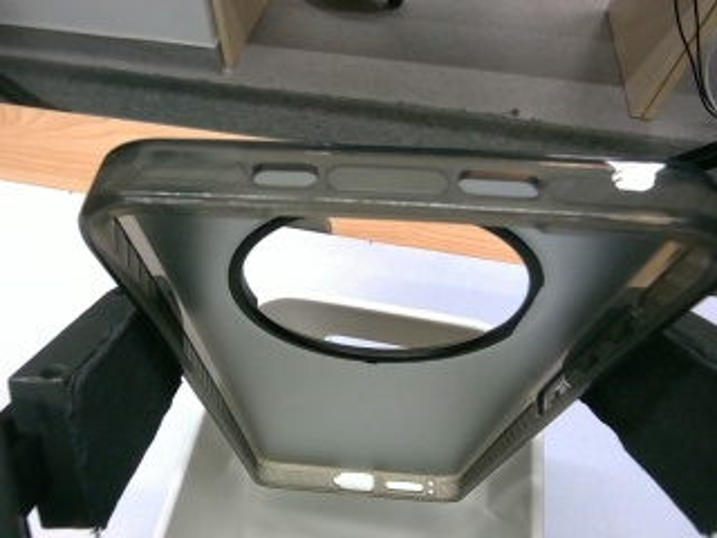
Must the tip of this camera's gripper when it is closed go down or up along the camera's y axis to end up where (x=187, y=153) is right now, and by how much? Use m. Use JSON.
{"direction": "up", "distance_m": 0.020}

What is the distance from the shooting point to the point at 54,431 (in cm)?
6.1

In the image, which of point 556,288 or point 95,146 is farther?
point 95,146

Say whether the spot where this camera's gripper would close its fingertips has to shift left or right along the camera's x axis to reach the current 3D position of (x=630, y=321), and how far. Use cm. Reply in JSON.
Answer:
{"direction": "right", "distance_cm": 3.5}

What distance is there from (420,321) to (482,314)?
0.122 meters

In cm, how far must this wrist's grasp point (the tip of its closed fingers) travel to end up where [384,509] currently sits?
13.4

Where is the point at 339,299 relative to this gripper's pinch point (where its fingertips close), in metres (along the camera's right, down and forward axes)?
(-0.009, 0.004, 0.048)

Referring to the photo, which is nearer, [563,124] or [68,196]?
[68,196]

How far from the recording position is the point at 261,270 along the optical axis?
0.283 m

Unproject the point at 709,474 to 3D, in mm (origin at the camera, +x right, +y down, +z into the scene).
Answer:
(48, 28, 69)

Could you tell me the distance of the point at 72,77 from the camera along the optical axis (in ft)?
4.690

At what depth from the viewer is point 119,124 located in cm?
38.0

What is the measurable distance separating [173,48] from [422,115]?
82.1 centimetres

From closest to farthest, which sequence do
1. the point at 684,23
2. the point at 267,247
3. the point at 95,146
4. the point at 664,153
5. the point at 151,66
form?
the point at 267,247 < the point at 95,146 < the point at 684,23 < the point at 664,153 < the point at 151,66

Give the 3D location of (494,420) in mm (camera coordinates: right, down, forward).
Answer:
(28, 31, 101)

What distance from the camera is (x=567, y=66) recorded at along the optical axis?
1.517 meters

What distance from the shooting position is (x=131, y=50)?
1.509m

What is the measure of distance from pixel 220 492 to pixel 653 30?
159.2 centimetres

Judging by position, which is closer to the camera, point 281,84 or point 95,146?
point 95,146

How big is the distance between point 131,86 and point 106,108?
0.363 feet

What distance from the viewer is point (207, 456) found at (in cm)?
13.8

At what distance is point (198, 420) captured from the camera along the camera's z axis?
0.129 m

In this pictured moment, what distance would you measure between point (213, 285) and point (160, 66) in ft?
5.417

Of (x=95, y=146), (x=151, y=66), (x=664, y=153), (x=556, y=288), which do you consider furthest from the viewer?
(x=151, y=66)

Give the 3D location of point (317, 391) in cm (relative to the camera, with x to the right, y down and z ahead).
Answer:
(-0.8, 2.4, 9.6)

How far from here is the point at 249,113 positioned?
1367 millimetres

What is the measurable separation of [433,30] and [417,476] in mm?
1697
